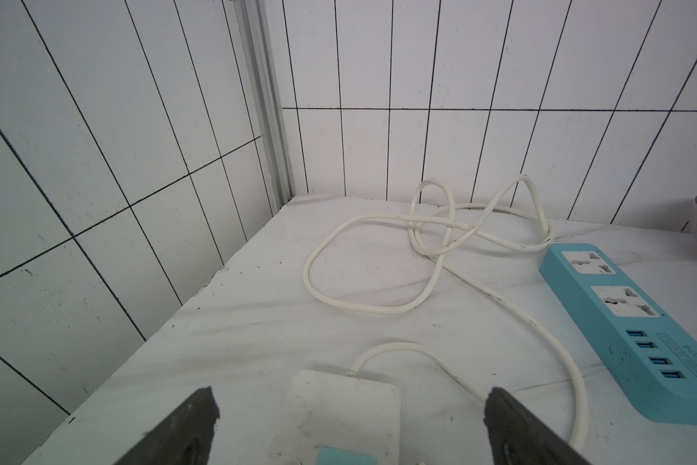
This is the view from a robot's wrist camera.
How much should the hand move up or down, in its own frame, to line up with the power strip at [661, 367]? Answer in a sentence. Move the gripper 6.1 cm down.
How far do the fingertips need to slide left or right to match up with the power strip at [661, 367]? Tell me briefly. Probably 21.1 cm right.
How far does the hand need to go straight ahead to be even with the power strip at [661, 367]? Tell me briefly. Something like 6.5 cm.
